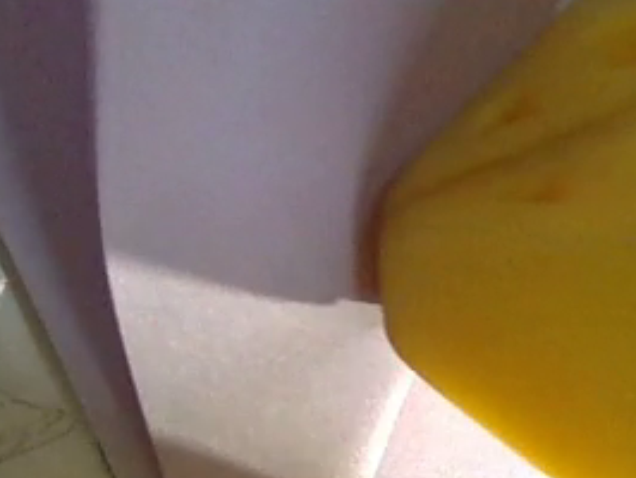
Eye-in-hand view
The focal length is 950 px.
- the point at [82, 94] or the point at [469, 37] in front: the point at [82, 94]
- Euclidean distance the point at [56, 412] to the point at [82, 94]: 23 millimeters
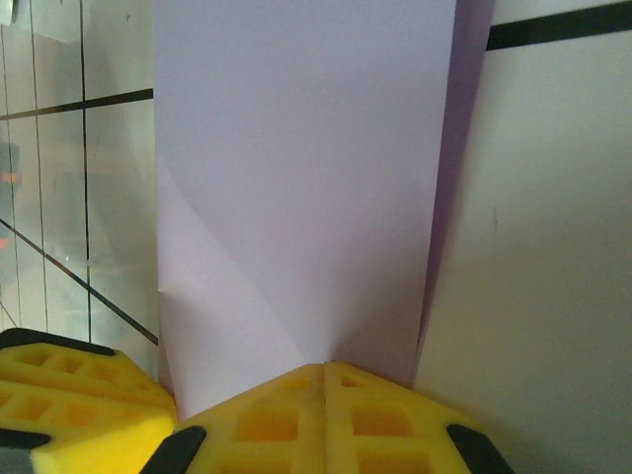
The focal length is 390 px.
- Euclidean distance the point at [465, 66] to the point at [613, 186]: 31 millimeters
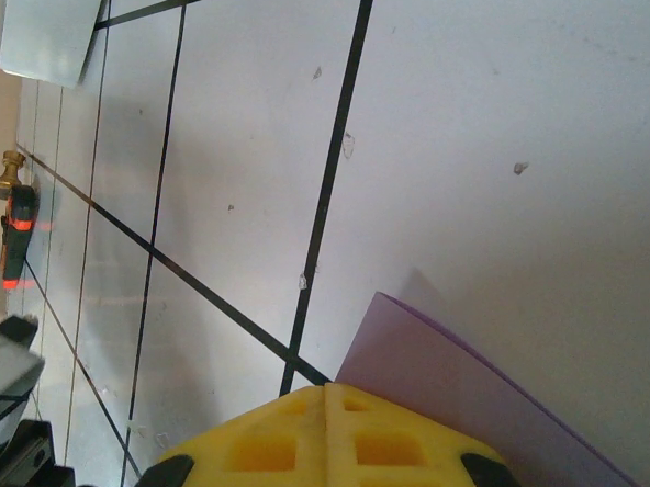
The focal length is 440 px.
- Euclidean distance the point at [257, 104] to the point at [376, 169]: 52 millimeters
